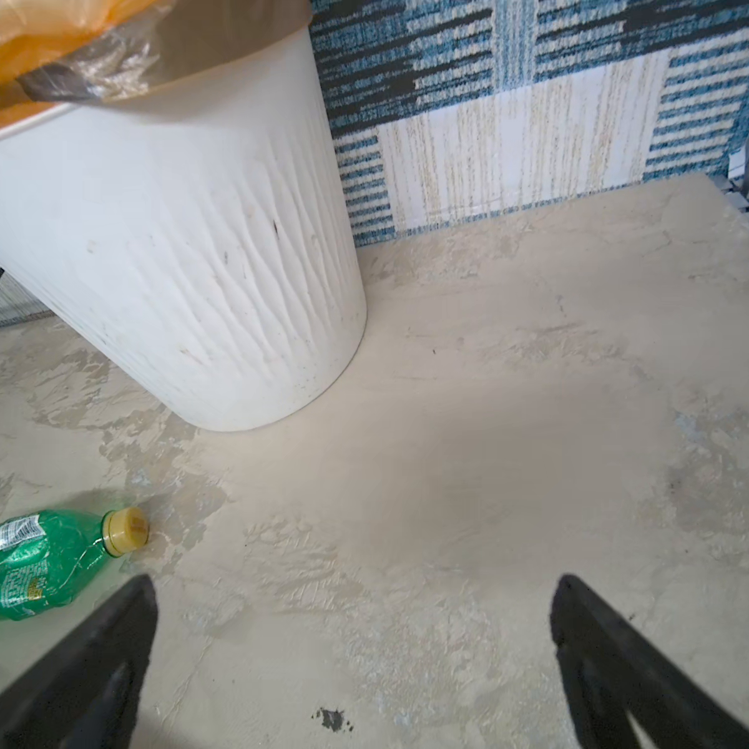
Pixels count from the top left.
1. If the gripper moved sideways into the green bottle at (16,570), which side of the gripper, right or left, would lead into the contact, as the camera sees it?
left
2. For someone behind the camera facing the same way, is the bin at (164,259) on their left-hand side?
yes
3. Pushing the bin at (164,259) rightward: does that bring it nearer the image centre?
yes
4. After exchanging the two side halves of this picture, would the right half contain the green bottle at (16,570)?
yes
